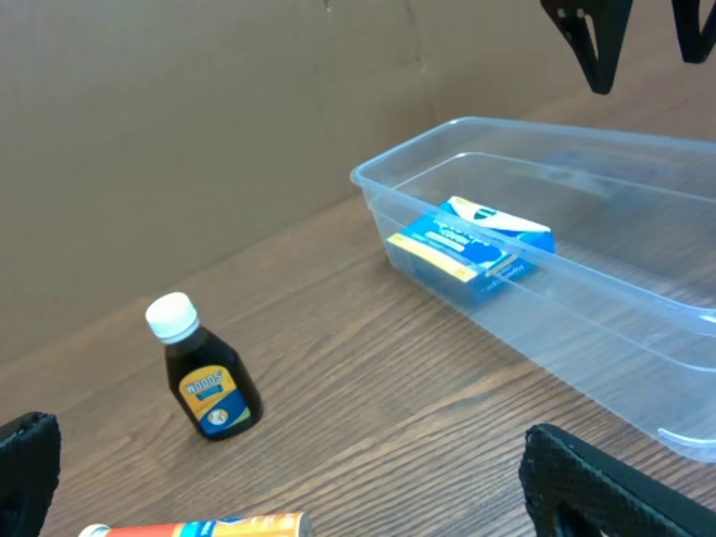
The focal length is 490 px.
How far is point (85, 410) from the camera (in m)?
0.448
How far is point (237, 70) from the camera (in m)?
0.544
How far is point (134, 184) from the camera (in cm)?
55.9
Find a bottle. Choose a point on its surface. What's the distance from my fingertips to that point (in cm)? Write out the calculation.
Where the fingertips would meet: pixel (285, 441), depth ≈ 9.5 cm
Bottle: pixel (214, 388), depth ≈ 32.6 cm
Forward = object depth - fingertip depth = 32.6 - 9.5 = 23.1 cm
Right of the fingertips ≈ -5.0 cm
Down from the fingertips ≈ 4.6 cm
Total distance = √(forward² + right² + down²) = √(23.1² + (-5.0)² + 4.6²) = 24.1 cm
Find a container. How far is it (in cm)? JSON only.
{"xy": [634, 312], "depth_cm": 20.6}
